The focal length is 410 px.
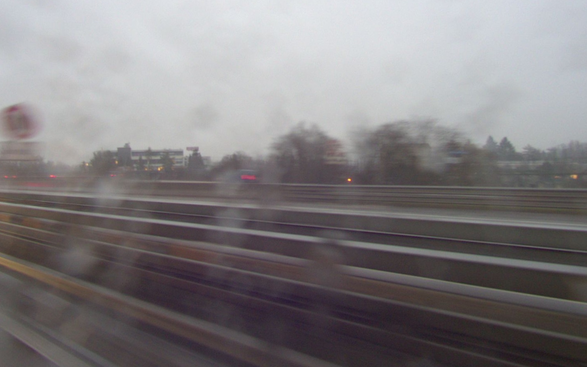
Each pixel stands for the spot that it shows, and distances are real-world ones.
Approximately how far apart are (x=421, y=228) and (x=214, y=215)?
8.94 feet

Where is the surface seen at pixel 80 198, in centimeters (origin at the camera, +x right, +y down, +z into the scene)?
(-453, 31, 840)

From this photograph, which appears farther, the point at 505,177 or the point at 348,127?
the point at 505,177

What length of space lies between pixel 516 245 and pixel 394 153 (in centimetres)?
3539

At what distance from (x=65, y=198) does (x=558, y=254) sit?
27.8 ft

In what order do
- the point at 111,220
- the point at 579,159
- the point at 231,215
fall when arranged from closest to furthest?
1. the point at 231,215
2. the point at 111,220
3. the point at 579,159

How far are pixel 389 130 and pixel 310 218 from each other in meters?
32.6

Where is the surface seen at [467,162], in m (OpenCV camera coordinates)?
(12.82, -1.54, 31.90)

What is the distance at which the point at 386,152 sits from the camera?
117 ft

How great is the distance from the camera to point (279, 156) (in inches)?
1845

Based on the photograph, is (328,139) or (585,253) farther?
(328,139)

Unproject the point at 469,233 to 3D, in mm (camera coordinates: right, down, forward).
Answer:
(1504, 414, 3708)

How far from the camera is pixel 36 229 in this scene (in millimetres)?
8340

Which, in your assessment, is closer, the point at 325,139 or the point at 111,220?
the point at 111,220

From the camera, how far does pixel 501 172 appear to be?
56155 millimetres

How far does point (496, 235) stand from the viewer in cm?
357

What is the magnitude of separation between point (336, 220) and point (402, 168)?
34.0 metres

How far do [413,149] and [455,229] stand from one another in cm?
3384

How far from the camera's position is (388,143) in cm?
3475

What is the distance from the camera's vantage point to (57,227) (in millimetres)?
8666

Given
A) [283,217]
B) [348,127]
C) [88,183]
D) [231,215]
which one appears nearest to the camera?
[283,217]

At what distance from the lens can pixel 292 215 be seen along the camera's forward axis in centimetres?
477

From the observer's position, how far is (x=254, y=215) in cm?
506
